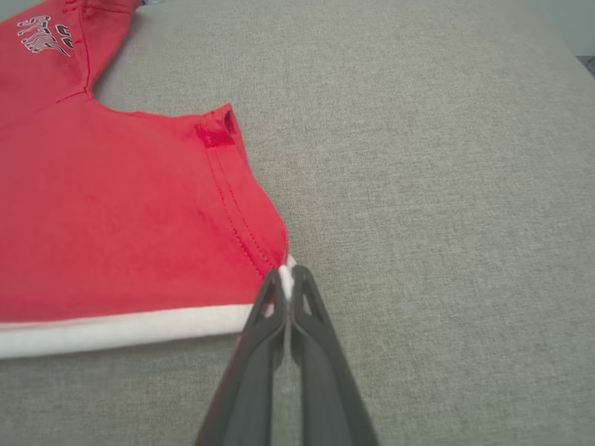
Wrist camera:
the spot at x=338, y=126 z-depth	19.8 cm
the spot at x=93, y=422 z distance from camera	11.2 cm
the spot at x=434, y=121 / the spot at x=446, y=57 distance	7.3 cm
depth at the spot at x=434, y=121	20.1 cm
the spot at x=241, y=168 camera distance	17.1 cm
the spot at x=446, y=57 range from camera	23.8 cm
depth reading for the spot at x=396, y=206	16.9 cm
